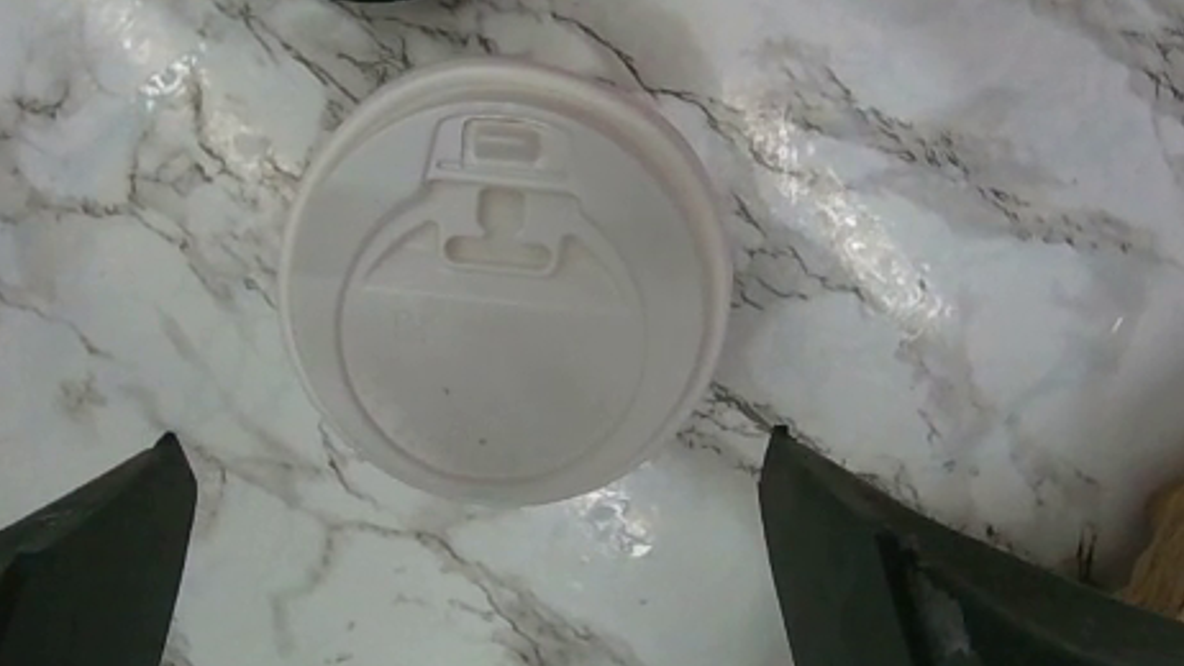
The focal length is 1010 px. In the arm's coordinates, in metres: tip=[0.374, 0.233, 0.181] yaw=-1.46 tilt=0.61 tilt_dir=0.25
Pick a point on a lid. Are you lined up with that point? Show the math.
Lid: at (503, 272)
Spot straight below the gripper: (504, 372)
Error right in the picture ~ 0.000 m
Error up in the picture ~ 0.019 m
Picture right, in the arm's axes = (cos(yaw), sin(yaw)) = (cos(-1.46), sin(-1.46)) = (0.111, -0.994)
Picture up, in the arm's axes = (-sin(yaw), cos(yaw)) = (0.994, 0.111)
Move = error right * picture right + error up * picture up = 0.000 * (0.111, -0.994) + 0.019 * (0.994, 0.111) = (0.019, 0.002) m
Goal = tip + move = (0.374, 0.233) + (0.019, 0.002) = (0.393, 0.235) m
Distance to move = sqrt(0.019**2 + 0.002**2) = 0.019 m
Lined up (within 0.02 m)? 0.019 < 0.02, so yes
